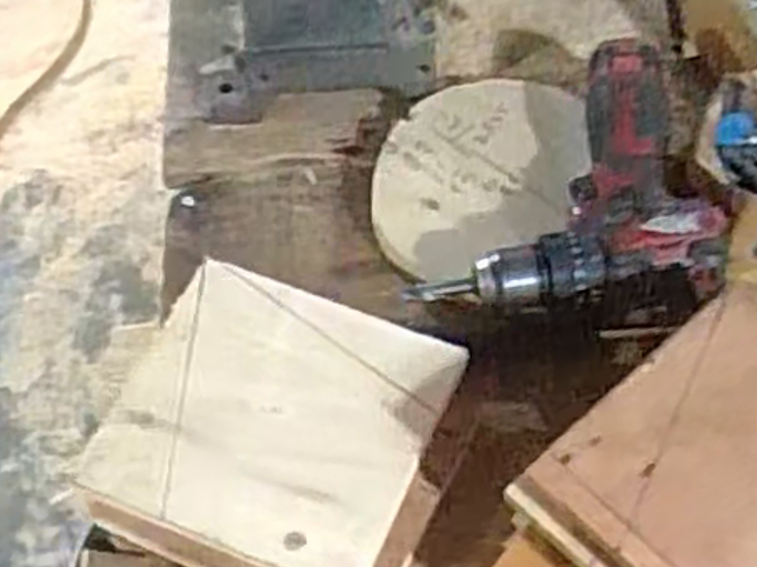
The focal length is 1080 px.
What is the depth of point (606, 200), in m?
0.674
